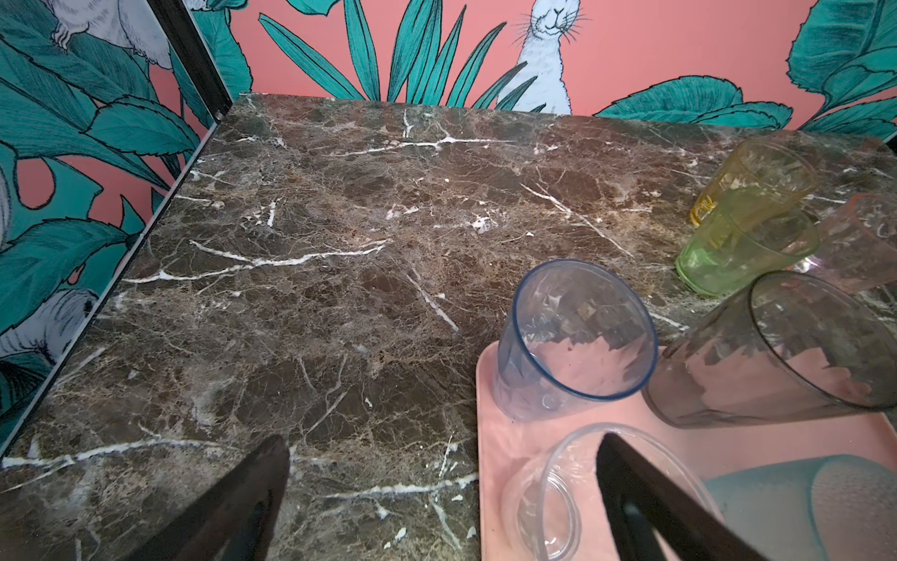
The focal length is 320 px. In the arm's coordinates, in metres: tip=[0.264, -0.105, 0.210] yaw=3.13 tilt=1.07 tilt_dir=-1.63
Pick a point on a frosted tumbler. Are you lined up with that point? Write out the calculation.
Frosted tumbler: pixel (814, 509)
Spot straight below the gripper: (419, 485)
Gap right in the image ~ 0.200 m
Gap up in the image ~ -0.017 m
Image right, in the arm's axes = (cos(yaw), sin(yaw)) = (cos(3.13), sin(3.13)) = (-1.000, 0.012)
Image up, in the arm's axes = (-sin(yaw), cos(yaw)) = (-0.012, -1.000)
Move = gap right * image right + gap up * image up = 0.200 * (-1.000, 0.012) + (-0.017) * (-0.012, -1.000) = (-0.200, 0.019) m
Target = tip + move = (0.264, -0.105) + (-0.200, 0.019) = (0.064, -0.086) m
Distance to move = sqrt((-0.200)**2 + 0.019**2) = 0.201 m
Lined up (within 0.02 m)? 0.201 >= 0.02, so no
